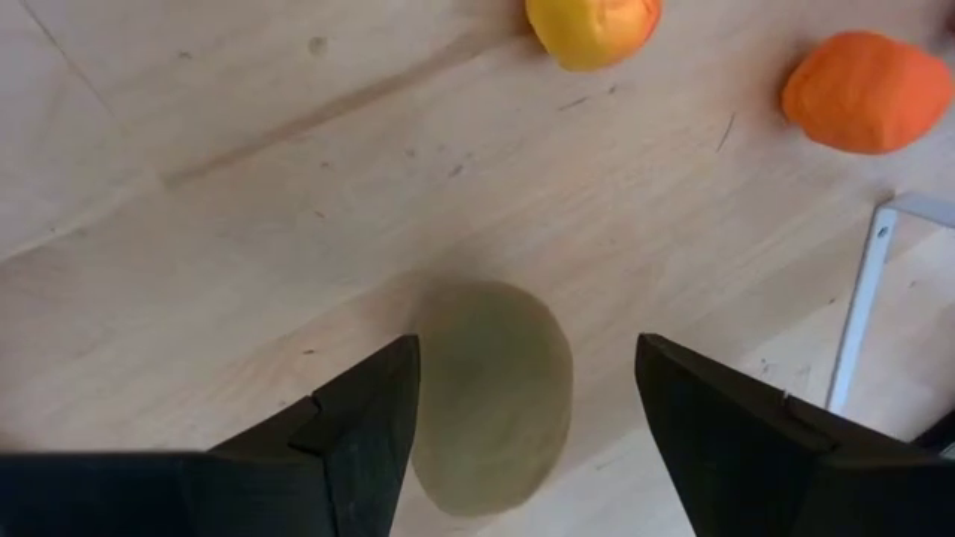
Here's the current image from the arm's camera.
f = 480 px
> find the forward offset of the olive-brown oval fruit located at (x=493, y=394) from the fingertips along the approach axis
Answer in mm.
17 millimeters.
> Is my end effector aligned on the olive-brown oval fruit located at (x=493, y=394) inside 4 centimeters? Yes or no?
Yes.
